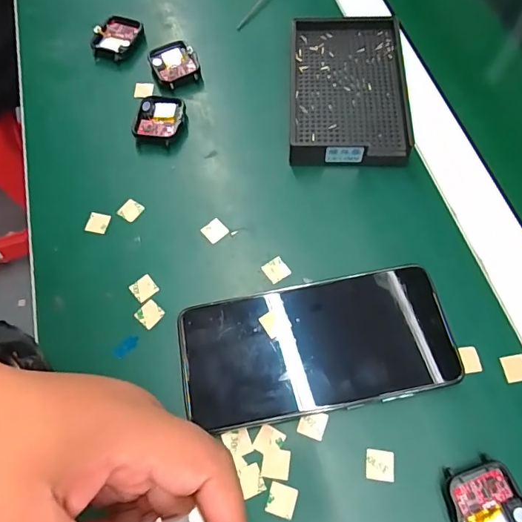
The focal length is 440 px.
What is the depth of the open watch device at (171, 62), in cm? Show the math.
Edge pixels: (152, 73), (198, 57)
True size ~ 4.2 cm
Apparent size = sqrt((198 - 152)**2 + (73 - 57)**2) = 49 px
Depth = focal length * true size / apparent size = 440 * 4.2 / 49 = 37.7 cm
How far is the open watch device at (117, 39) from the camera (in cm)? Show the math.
Edge pixels: (92, 34), (143, 34)
True size ~ 4.6 cm
Apparent size = 143 - 92 = 51 px
Depth = focal length * true size / apparent size = 440 * 4.6 / 51 = 39.7 cm
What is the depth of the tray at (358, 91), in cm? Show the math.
Edge pixels: (351, 17), (351, 165)
True size ~ 12.0 cm
Apparent size = 165 - 17 = 148 px
Depth = focal length * true size / apparent size = 440 * 12.0 / 148 = 35.7 cm
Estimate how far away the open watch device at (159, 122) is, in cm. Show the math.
Edge pixels: (135, 119), (187, 119)
True size ~ 4.2 cm
Apparent size = 187 - 135 = 52 px
Depth = focal length * true size / apparent size = 440 * 4.2 / 52 = 35.5 cm
